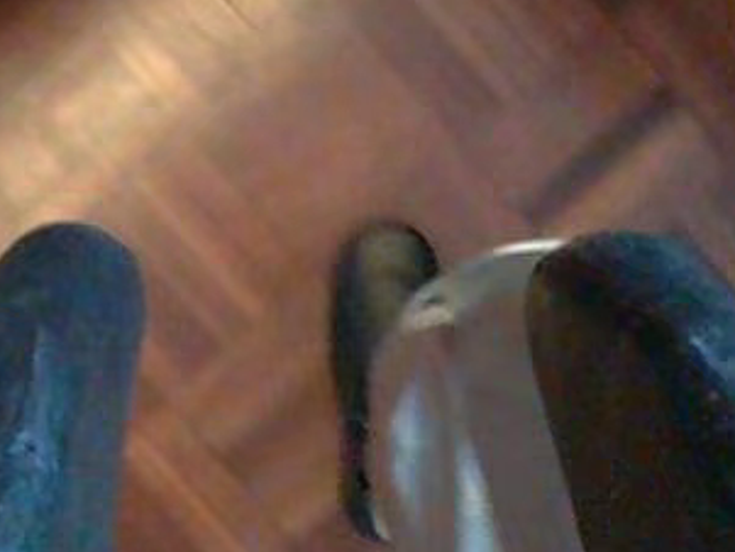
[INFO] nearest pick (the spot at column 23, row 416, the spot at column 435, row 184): spot at column 23, row 416
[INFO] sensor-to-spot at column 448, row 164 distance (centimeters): 63.3
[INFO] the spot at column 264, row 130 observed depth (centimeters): 62.0
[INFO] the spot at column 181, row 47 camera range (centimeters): 60.9
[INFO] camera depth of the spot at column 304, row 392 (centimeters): 63.8
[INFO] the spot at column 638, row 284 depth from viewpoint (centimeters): 8.8
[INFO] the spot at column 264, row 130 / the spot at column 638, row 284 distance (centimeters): 54.7
